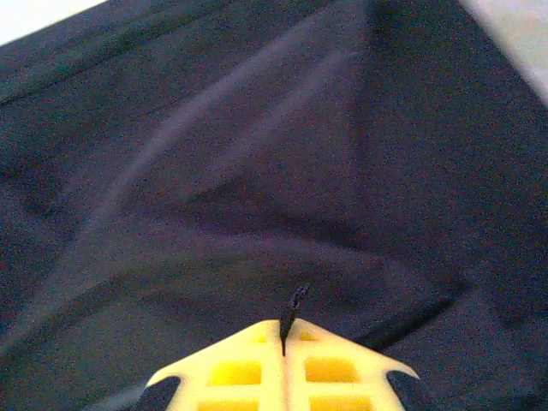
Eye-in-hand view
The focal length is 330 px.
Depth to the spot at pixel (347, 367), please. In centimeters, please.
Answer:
Depth: 7.1 cm.
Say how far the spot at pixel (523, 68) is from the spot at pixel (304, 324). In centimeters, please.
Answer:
The distance is about 26.2 cm.
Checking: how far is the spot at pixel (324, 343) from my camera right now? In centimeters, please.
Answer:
7.5 cm, roughly.
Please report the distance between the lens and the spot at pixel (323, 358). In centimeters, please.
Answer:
It's about 7.1 cm away.
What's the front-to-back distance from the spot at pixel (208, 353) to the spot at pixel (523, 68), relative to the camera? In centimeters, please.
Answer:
Something like 16.4 cm.
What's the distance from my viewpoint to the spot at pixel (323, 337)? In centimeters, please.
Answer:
It's 7.8 cm away.
